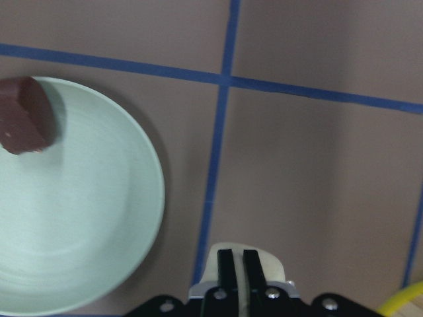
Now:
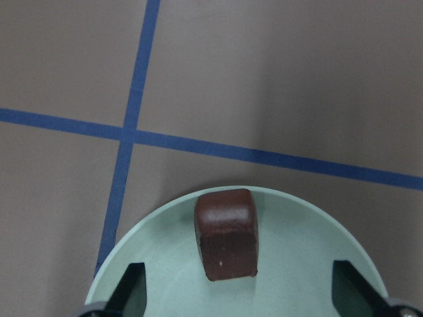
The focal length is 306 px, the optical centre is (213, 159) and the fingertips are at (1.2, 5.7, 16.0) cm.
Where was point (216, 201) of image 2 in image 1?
out of view
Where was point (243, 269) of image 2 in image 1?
[34, 142]
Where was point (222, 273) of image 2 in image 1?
[15, 144]
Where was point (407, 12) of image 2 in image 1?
out of view
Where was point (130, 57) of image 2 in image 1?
out of view
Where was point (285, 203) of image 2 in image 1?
[75, 91]
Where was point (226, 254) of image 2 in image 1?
[8, 126]
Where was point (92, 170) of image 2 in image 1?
out of view
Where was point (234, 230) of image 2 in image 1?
[3, 103]
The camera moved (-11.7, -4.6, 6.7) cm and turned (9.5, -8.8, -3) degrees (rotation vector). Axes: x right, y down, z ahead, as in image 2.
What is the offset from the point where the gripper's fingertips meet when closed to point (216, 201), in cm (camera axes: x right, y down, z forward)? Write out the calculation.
Same point in image 1: out of view, so can't triangulate
Estimated depth ≈ 17.1 cm
Right of the camera = (x - centre x) * depth / focal length = (216 - 213) * 17.1 / 306 = 0.2 cm
Down from the camera = (y - centre y) * depth / focal length = (201 - 159) * 17.1 / 306 = 2.3 cm
From the fingertips = (right, down, depth) - fingertips = (0.2, 2.3, 17.1) - (1.2, 5.7, 16.0) = (-1.0, -3.4, 1.1) cm
Is that point where the fingertips would close? no
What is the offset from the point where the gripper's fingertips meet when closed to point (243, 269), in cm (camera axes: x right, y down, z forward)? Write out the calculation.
Same point in image 1: (34, 142)
Lens distortion: small
Corrected for the turn = (34, 142) rotated by (-9.5, 8.8, 3) degrees = (92, 185)
Shift in x = 92 - 243 = -151 px
Pixels from centre = 92 - 213 = -121 px
Depth = (focal length * move right - pixels from centre * move ahead) / shift = (306 * (-11.7) - (-121) * 6.7) / (-151) = (-3580.2 - (-810.7)) / (-151) = -2769.5 / (-151) = 18.3 cm
Right of the camera = (x - centre x) * depth / focal length = (243 - 213) * 18.3 / 306 = 1.8 cm
Down from the camera = (y - centre y) * depth / focal length = (269 - 159) * 18.3 / 306 = 6.6 cm
From the fingertips = (right, down, depth) - fingertips = (1.8, 6.6, 18.3) - (1.2, 5.7, 16.0) = (0.6, 0.9, 2.3) cm
Is that point where the fingertips would close? no
